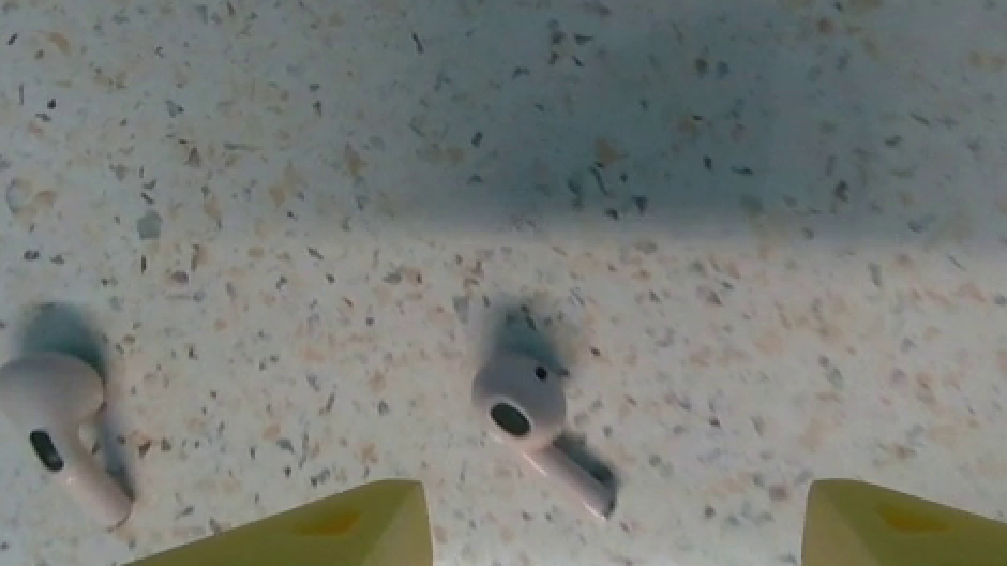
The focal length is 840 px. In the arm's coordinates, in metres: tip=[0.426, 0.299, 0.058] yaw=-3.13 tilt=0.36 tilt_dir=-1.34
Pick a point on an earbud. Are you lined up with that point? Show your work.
Earbud: pixel (50, 393)
Going straight down, the gripper lands at: (636, 396)
Offset right in the image ≈ -0.094 m
Offset up in the image ≈ 0.002 m
Image right, in the arm's axes = (cos(yaw), sin(yaw)) = (cos(-3.13), sin(-3.13)) = (-1.000, -0.012)
Image up, in the arm's axes = (-sin(yaw), cos(yaw)) = (0.012, -1.000)
Move = offset right × image right + offset up × image up = -0.094 × (-1.000, -0.012) + 0.002 × (0.012, -1.000) = (0.094, -0.001) m
New position = tip + move = (0.426, 0.299) + (0.094, -0.001) = (0.520, 0.298) m
Length of the move = √(0.094² + (-0.001)²) = 0.094 m
Lined up (within 0.02 m)? 0.094 ≥ 0.02, so no
